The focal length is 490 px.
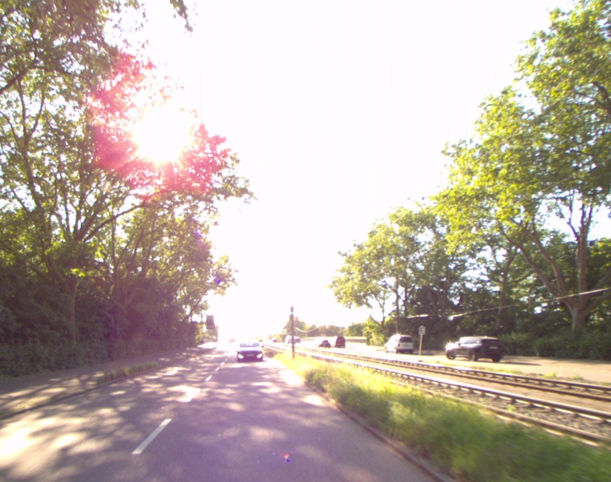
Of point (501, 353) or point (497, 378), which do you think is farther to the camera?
point (501, 353)

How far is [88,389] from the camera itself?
15379mm

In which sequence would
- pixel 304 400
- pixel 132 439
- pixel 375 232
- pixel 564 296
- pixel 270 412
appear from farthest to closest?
pixel 375 232 > pixel 564 296 > pixel 304 400 > pixel 270 412 > pixel 132 439

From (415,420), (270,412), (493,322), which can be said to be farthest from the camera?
(493,322)

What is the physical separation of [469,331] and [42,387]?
40347mm

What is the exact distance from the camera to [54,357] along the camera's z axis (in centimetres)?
2206

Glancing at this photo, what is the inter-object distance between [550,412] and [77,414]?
10204 mm

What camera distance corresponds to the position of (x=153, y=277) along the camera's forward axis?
4612cm

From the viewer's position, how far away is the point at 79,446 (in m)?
7.14

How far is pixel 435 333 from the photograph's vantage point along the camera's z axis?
56760 millimetres

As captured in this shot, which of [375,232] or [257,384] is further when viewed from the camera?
[375,232]

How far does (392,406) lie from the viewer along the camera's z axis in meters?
8.97

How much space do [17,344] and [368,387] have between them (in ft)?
63.2

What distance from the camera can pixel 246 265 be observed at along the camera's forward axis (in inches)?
2792

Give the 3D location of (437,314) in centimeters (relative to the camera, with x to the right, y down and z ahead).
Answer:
(1423, 823, 5591)

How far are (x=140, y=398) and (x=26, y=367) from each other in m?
8.89

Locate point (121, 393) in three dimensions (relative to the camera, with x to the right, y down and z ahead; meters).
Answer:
(-6.09, 4.92, 14.99)

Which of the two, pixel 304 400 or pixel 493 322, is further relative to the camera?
pixel 493 322

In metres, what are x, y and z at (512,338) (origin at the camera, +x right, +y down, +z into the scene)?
(15.72, 7.66, 39.62)

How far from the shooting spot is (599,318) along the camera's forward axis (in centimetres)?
3858

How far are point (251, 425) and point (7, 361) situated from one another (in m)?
14.0

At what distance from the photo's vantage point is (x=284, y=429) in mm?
8416

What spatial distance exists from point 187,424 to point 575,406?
779cm
